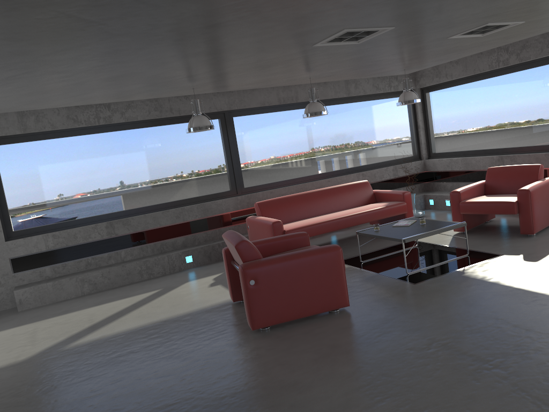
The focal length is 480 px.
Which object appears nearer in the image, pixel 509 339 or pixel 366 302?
pixel 509 339

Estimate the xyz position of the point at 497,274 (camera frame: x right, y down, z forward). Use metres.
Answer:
(2.42, 0.74, 5.16)

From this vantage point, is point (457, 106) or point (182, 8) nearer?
point (182, 8)

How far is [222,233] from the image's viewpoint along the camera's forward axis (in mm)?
8227

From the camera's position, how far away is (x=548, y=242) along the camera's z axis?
19.8ft

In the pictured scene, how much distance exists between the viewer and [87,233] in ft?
23.9

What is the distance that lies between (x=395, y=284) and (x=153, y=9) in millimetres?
3849

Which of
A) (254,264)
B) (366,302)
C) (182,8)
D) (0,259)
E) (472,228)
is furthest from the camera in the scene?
(472,228)

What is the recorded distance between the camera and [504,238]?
6575mm

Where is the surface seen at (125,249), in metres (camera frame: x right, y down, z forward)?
(-2.36, 0.69, 7.55)

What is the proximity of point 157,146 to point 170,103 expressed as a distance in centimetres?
74

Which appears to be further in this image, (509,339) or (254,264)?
(254,264)

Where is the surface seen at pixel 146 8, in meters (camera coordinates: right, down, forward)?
(-0.76, -1.17, 2.81)

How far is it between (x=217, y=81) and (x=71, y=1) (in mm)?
3525

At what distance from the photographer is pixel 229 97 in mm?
8160

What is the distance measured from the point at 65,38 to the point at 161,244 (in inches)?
195

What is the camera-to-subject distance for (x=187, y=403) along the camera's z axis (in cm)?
343

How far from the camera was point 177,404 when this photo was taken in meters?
3.45

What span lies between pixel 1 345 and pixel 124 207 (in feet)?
9.34

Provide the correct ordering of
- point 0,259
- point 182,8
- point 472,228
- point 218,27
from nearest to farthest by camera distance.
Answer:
point 182,8 < point 218,27 < point 0,259 < point 472,228

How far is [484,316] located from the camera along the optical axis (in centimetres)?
414

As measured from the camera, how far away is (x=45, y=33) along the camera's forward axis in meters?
2.99

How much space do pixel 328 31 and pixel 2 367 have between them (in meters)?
4.45
